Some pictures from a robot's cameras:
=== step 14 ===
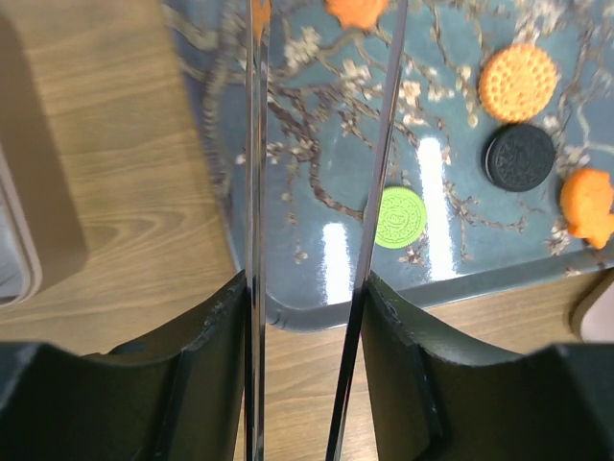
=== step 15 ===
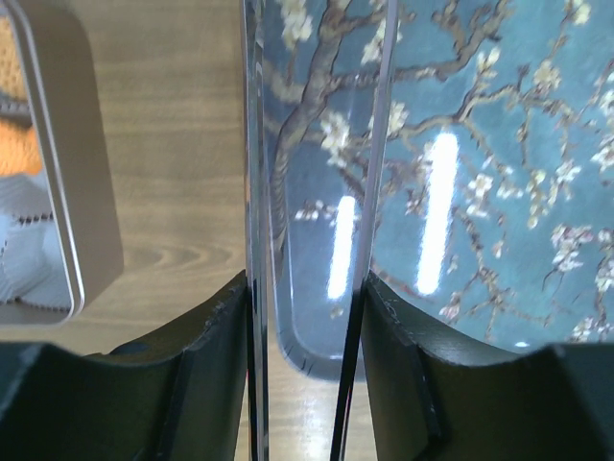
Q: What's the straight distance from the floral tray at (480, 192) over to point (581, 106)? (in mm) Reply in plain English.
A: It's about 79 millimeters.
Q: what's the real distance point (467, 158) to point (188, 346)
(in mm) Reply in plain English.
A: Just about 224 millimeters.
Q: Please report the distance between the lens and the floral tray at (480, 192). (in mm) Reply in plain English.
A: Depth: 253 millimeters.
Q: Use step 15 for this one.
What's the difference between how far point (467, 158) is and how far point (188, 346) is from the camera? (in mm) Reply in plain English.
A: It's 169 millimeters farther away.
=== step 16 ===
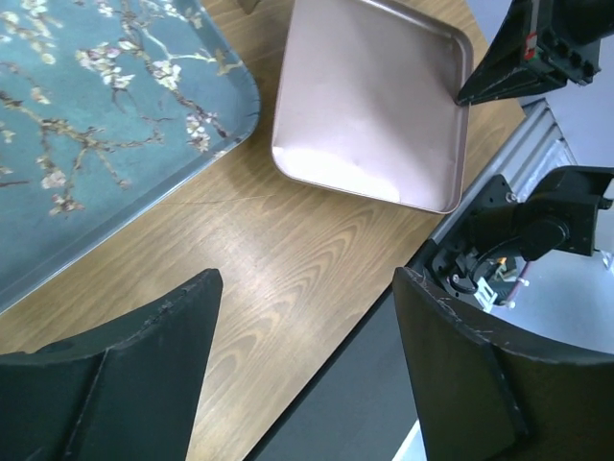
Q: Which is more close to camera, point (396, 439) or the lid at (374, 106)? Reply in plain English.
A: That would be the lid at (374, 106).
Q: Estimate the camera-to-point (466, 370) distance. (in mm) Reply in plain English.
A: Somewhere near 82 millimeters.
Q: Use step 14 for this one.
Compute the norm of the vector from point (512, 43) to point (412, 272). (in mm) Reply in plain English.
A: Close to 169 millimeters.
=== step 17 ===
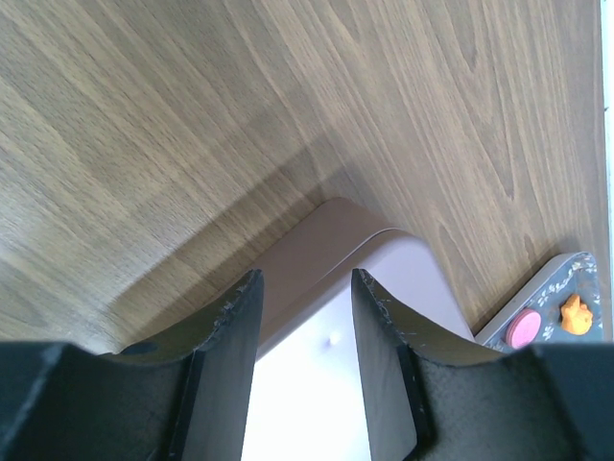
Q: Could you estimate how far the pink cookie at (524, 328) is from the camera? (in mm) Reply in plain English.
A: Roughly 384 millimeters from the viewpoint.
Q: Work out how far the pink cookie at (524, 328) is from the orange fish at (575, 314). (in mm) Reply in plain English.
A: 87 millimeters or so.
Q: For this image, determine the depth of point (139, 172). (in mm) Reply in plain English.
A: The depth is 175 millimeters.
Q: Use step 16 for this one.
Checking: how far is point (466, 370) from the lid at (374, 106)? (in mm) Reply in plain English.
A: Estimated: 285 millimeters.
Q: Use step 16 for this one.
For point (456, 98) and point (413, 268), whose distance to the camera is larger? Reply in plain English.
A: Looks like point (413, 268).
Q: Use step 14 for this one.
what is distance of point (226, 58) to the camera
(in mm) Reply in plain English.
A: That's 246 millimeters.
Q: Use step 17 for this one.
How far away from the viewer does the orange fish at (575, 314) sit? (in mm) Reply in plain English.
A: About 420 millimeters from the camera.
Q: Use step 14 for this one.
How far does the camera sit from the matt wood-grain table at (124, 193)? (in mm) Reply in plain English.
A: Around 269 millimeters.
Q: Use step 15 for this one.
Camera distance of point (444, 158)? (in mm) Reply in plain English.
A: 245 millimeters or so.
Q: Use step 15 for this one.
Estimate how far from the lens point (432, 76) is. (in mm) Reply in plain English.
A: Looks like 228 millimeters.
